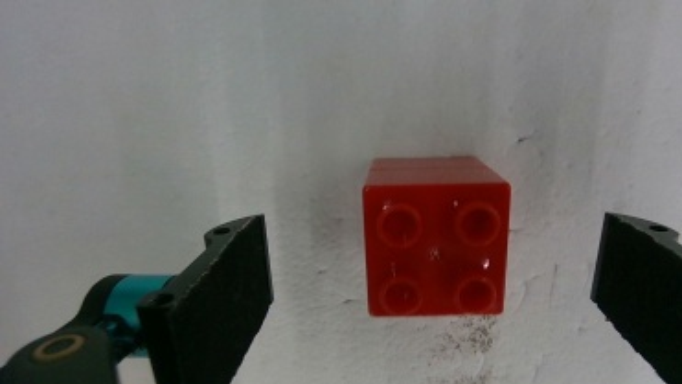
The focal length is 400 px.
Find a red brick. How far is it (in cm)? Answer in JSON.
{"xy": [436, 237], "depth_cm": 8.7}
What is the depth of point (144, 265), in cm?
13.3
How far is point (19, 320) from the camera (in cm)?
14.2
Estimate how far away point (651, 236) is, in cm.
8.0
